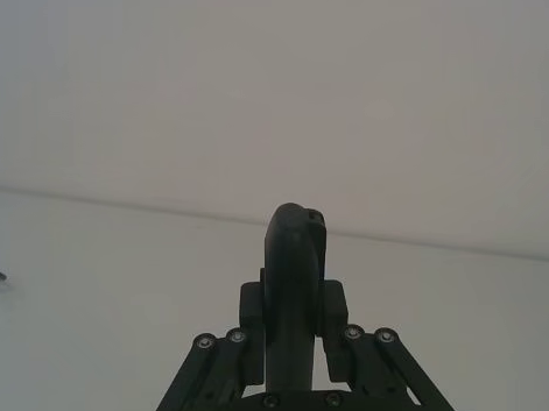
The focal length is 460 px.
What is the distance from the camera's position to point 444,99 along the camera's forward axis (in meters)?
0.48

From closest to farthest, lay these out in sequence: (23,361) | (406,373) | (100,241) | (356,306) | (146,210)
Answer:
(406,373), (23,361), (356,306), (100,241), (146,210)

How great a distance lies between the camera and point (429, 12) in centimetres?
44.8

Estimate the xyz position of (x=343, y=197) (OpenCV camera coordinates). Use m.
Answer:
(0.083, -0.010, 0.557)

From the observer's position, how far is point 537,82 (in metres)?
0.45

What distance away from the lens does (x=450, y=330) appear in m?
0.39

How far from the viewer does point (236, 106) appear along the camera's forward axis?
535 millimetres

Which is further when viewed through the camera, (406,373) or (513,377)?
(513,377)

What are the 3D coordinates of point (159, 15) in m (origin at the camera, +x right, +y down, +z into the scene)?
(-0.128, -0.210, 0.507)

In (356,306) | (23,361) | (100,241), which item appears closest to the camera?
(23,361)

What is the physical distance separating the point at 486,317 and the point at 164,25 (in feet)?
1.46

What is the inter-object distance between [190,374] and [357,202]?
1.454 feet

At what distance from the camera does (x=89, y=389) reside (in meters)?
0.31

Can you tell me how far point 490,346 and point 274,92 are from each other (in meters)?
0.33

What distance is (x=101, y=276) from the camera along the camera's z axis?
436mm

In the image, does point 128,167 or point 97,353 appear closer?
point 97,353

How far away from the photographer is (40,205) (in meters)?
0.58

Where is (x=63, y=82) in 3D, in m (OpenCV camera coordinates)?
(-0.264, -0.154, 0.571)

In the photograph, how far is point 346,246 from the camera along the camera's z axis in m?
0.53

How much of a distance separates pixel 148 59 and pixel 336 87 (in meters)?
0.22

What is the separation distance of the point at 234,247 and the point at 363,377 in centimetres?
37.2

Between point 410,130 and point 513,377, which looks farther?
point 410,130

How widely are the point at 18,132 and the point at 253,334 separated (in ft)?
1.95
